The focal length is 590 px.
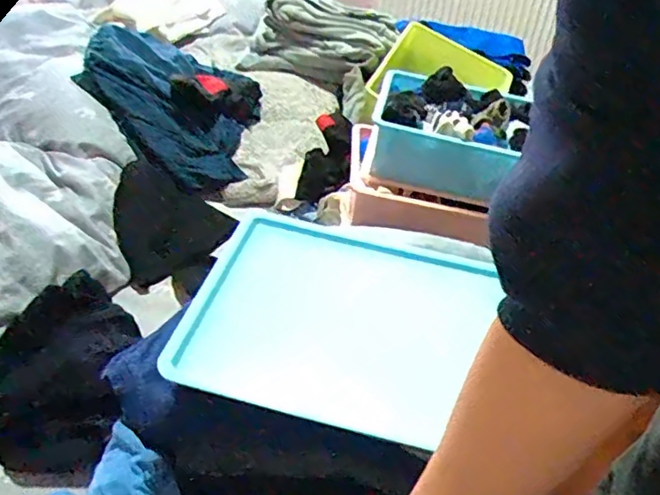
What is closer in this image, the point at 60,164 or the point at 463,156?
the point at 463,156

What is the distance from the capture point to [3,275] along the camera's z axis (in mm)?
692

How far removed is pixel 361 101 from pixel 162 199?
422 mm

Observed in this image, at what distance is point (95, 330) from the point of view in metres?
0.699

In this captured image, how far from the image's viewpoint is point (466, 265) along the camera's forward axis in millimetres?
646

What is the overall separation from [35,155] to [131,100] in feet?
0.551

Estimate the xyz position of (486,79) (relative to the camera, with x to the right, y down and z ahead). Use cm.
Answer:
(31.9, -34.4, 120.4)

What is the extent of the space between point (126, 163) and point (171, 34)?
0.406 meters

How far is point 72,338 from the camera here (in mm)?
680

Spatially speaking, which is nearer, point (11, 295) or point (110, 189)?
point (11, 295)

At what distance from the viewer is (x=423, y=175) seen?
758 mm

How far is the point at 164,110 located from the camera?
937 mm

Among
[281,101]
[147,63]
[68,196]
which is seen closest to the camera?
[68,196]

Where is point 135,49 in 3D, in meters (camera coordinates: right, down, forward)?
(-0.325, -0.330, 0.991)

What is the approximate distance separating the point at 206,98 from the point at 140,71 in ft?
0.369

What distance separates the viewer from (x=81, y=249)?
76.3 cm

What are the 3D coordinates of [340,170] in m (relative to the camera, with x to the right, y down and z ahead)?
(0.019, -0.136, 1.042)

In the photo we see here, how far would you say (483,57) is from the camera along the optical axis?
1.230 meters

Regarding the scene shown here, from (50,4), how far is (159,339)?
0.799 meters

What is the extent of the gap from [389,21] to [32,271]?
86.8 cm

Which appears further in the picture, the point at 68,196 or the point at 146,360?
the point at 68,196

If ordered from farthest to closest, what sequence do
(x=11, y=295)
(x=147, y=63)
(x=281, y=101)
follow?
1. (x=281, y=101)
2. (x=147, y=63)
3. (x=11, y=295)

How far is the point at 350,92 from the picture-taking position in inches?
43.87
